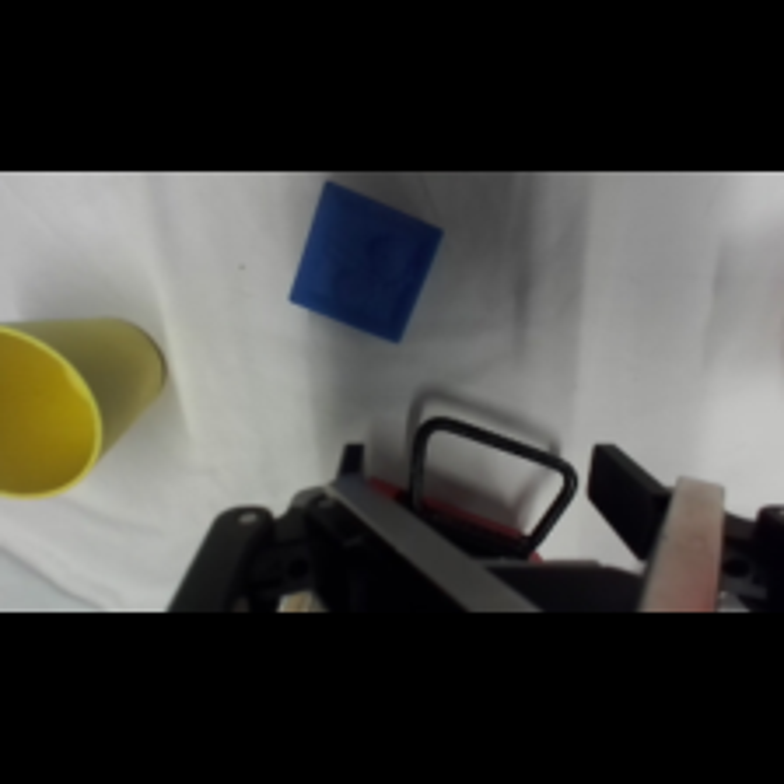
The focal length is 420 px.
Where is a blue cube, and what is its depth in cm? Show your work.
Pixel: (365, 260)
Endpoints: (308, 241), (421, 288)
Size in the image = √((421 − 308)² + (288 − 241)²) = 122 px
Actual size ≈ 5.6 cm
Distance from the camera = focal length × actual size ÷ size in the image = 420 × 5.6 ÷ 122 = 19.3 cm
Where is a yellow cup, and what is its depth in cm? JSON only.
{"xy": [71, 404], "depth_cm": 25.2}
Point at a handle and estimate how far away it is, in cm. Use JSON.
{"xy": [491, 477], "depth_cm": 28.6}
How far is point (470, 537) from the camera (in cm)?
25.1
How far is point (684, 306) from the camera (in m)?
0.255
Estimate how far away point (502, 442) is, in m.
0.262
